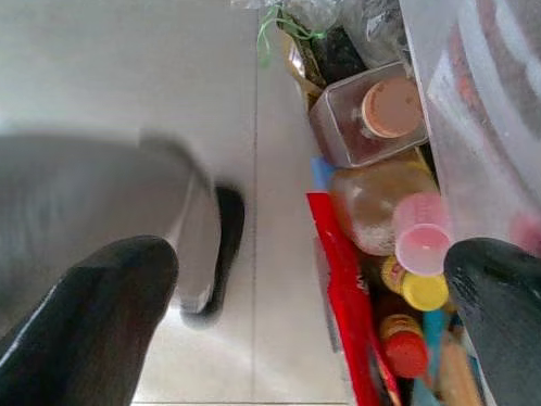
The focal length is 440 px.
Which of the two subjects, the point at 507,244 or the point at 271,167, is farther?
the point at 271,167

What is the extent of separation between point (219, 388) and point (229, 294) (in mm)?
154

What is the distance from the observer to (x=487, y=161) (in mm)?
117

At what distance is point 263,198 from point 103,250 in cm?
56.3

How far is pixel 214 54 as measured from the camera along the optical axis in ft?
2.02

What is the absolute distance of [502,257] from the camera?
80 mm

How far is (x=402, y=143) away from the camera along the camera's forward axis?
1.179ft

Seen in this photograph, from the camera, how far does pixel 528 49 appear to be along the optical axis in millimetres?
90

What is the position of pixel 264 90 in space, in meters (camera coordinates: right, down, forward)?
(-0.009, -0.160, 0.625)

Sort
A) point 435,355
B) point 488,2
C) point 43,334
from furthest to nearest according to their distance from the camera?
point 435,355, point 488,2, point 43,334

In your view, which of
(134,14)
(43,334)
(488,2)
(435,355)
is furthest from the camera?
(134,14)

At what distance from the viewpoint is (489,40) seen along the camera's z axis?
10.6 cm

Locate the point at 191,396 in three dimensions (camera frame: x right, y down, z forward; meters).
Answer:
(-0.125, 0.305, 0.679)

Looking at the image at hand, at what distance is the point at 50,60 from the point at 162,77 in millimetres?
153

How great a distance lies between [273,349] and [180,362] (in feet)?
0.47

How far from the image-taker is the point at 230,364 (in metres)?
0.68

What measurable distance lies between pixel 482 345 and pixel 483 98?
2.52 inches

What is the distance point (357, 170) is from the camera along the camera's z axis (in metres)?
0.38

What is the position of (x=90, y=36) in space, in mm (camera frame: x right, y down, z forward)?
(-248, -230, 602)

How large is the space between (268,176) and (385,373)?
0.35 m

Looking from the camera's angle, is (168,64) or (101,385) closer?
(101,385)

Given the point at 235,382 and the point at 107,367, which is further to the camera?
the point at 235,382

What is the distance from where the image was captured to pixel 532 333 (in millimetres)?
70
